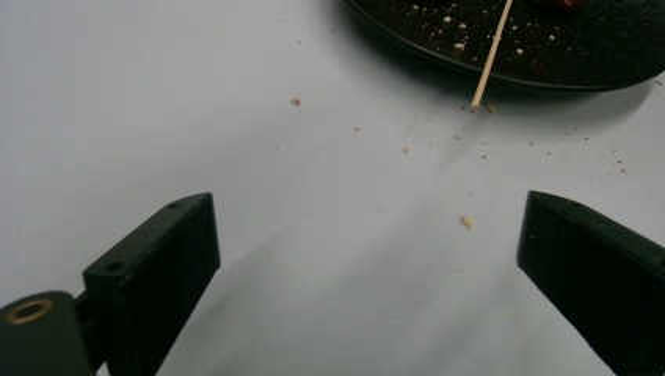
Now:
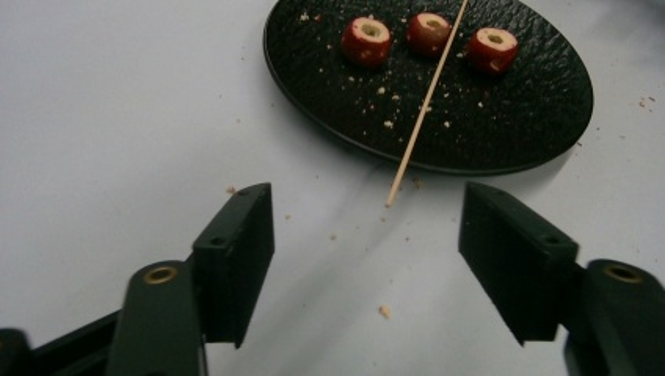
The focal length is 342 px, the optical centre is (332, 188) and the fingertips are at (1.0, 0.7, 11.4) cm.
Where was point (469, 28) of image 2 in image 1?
out of view
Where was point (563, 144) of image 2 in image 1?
[653, 69]
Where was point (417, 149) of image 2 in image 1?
[495, 67]
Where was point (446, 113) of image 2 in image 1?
[517, 43]
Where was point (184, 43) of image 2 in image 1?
out of view
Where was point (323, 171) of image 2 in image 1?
[391, 91]
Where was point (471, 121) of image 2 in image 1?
[544, 51]
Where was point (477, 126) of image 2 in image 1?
[552, 54]
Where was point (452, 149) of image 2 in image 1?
[530, 70]
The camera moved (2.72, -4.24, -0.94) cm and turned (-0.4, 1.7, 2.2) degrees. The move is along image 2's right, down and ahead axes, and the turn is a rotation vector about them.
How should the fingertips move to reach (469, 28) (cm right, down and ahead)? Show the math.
Match in image 1: out of view, so can't triangulate
Depth by eye ≈ 25.3 cm
Right of the camera = (x − centre x) × depth ÷ focal length = (469 − 332) × 25.3 ÷ 342 = 10.1 cm
Down from the camera = (y − centre y) × depth ÷ focal length = (28 − 188) × 25.3 ÷ 342 = -11.8 cm
Offset = (right, down, depth) − fingertips = (10.1, -11.8, 25.3) − (1.0, 0.7, 11.4) = (9.1, -12.5, 13.9) cm
Would closing now pinch that exact spot? no
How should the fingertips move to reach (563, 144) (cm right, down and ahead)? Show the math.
Match in image 1: (653, 69)
Lens distortion: small
Without the rotation = (653, 69) rotated by (0.4, -1.7, -2.2) degrees = (631, 58)
Shift in y = 58 − 144 = -86 px
Pixels from centre = 58 − 188 = -130 px
Depth = (focal length × move down − pixels from centre × move ahead) ÷ shift = (342 × (-4.24) − (-130) × (-0.94)) ÷ (-86) = (-1450.08 − 122.2) ÷ (-86) = -1572.28 ÷ (-86) = 18.3 cm
Right of the camera = (x − centre x) × depth ÷ focal length = (563 − 332) × 18.3 ÷ 342 = 12.4 cm
Down from the camera = (y − centre y) × depth ÷ focal length = (144 − 188) × 18.3 ÷ 342 = -2.4 cm
Offset = (right, down, depth) − fingertips = (12.4, -2.4, 18.3) − (1.0, 0.7, 11.4) = (11.4, -3.1, 6.9) cm
Would closing now pinch that exact spot? no
